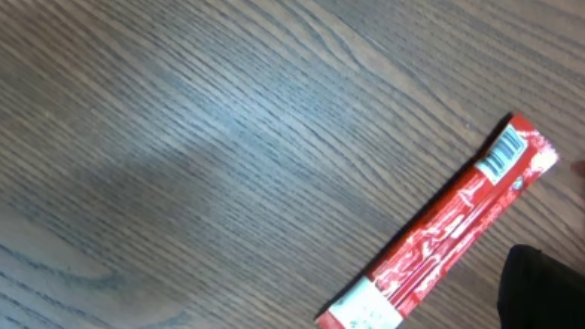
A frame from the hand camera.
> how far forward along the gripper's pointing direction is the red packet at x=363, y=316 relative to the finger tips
9.6 centimetres
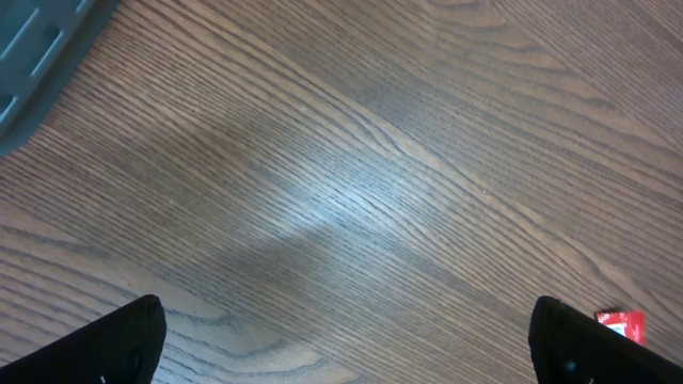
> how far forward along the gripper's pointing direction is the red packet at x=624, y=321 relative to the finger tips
13.7 centimetres
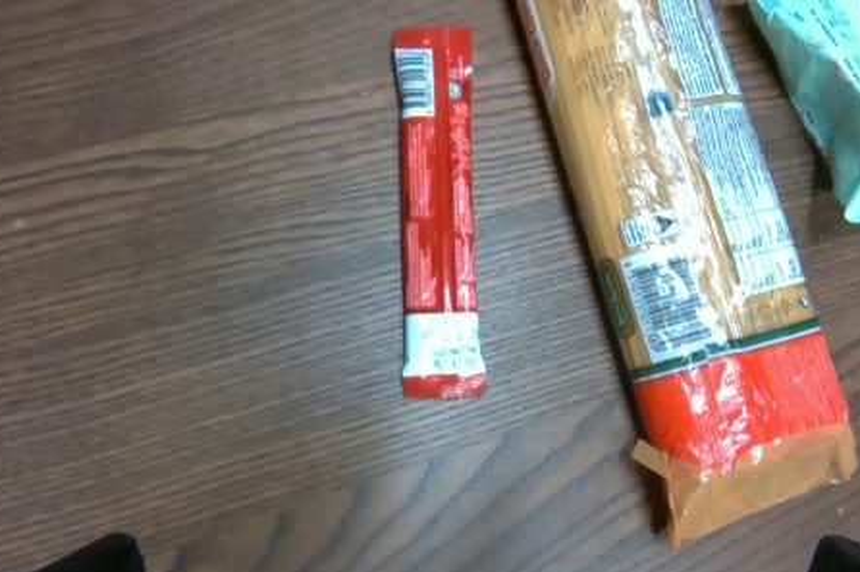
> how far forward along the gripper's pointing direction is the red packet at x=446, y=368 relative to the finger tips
15.0 centimetres
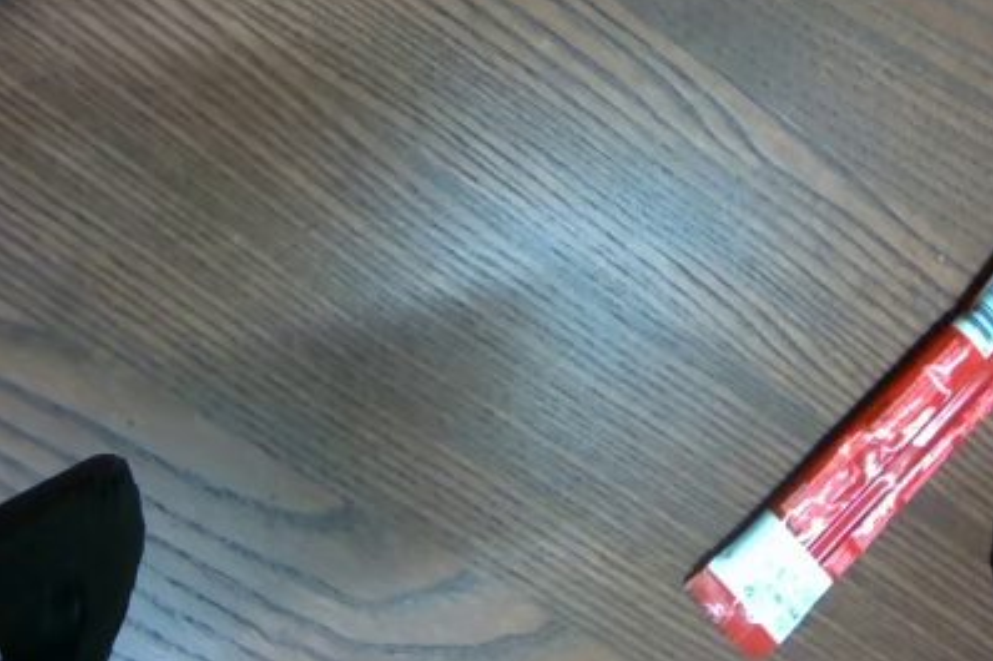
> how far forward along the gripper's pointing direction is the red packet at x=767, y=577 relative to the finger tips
9.6 centimetres
